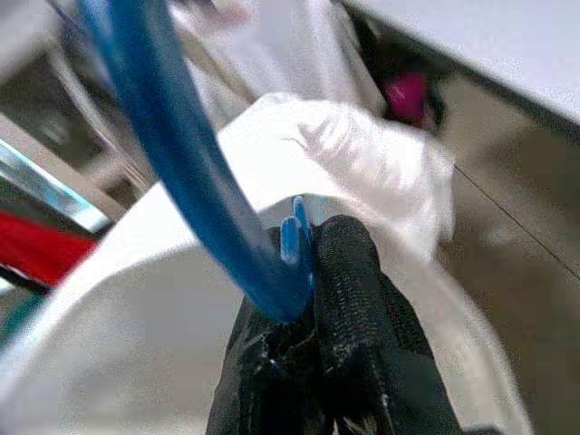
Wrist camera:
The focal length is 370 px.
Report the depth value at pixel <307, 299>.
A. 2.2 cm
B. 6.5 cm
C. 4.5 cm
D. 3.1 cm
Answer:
B.
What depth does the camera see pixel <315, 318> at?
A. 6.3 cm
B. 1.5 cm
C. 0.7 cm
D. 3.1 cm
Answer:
A.
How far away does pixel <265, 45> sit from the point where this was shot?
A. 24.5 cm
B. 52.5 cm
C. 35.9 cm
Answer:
B.
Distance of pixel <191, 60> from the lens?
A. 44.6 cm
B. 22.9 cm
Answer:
A.
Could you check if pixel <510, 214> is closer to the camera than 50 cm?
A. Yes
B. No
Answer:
B.
